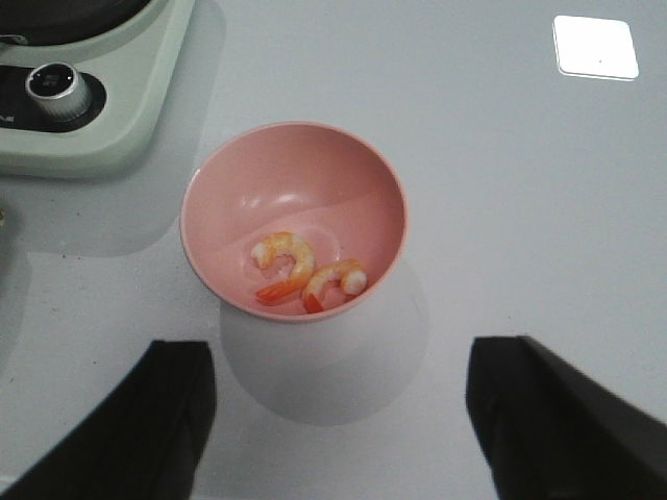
(1) Which one is more distant from the lens: the surface at (124, 170) or the surface at (360, 398)?
Solution: the surface at (124, 170)
(2) Which one is more distant from the lens: the surface at (36, 185) or the surface at (309, 433)?
Solution: the surface at (36, 185)
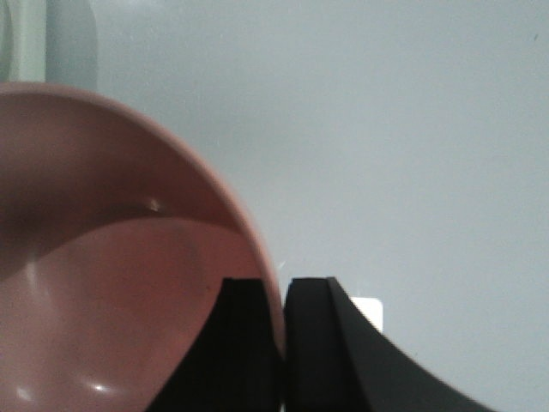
(3) Which one is more distant from the lens: the surface at (437, 307) or the surface at (133, 281)?
Solution: the surface at (437, 307)
